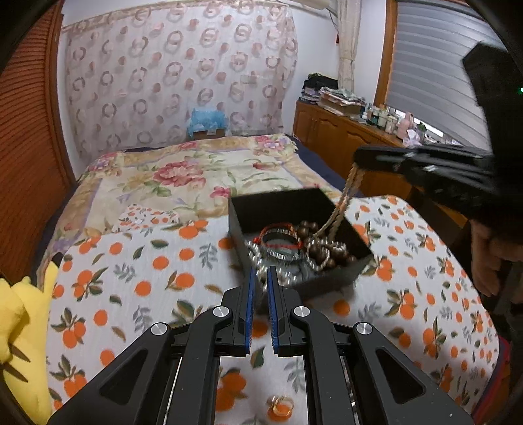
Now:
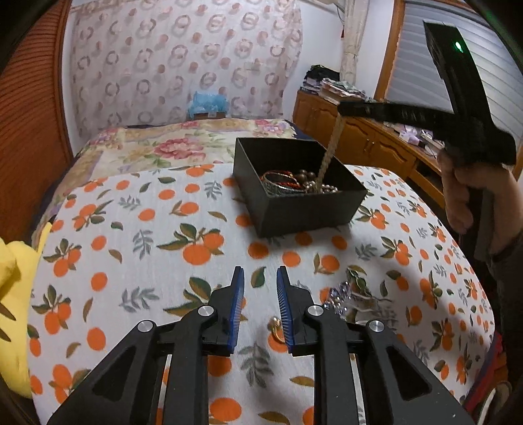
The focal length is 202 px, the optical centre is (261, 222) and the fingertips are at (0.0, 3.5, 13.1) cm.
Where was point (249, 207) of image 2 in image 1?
[246, 278]
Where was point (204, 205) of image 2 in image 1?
[200, 276]
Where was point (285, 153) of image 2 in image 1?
[284, 206]
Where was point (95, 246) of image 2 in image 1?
[98, 321]
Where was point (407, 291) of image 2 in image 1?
[409, 347]
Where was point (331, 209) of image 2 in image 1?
[334, 279]
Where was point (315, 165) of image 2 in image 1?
[317, 217]
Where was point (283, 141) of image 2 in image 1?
[281, 194]
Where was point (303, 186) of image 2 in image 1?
[305, 246]
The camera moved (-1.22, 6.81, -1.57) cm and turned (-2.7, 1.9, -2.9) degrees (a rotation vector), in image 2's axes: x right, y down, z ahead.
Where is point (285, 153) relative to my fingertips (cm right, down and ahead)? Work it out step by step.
Same point in image 1: (284, 206)
Lens distortion: too large to triangulate
Depth ≈ 28.3 cm
Right of the camera ≈ 3.5 cm
Down from the camera ≈ -10.2 cm
Offset = (right, down, depth) - fingertips = (3.5, -10.2, 28.3) - (0.0, 3.5, 13.1) = (3.5, -13.7, 15.2) cm
Between the fingers? no
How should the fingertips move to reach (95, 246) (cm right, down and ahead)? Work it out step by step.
Same point in image 1: (98, 321)
Lens distortion: too large to triangulate
Depth ≈ 16.3 cm
Right of the camera ≈ -18.1 cm
Down from the camera ≈ 2.5 cm
Offset = (right, down, depth) - fingertips = (-18.1, 2.5, 16.3) - (0.0, 3.5, 13.1) = (-18.1, -1.0, 3.2) cm
Between the fingers? no
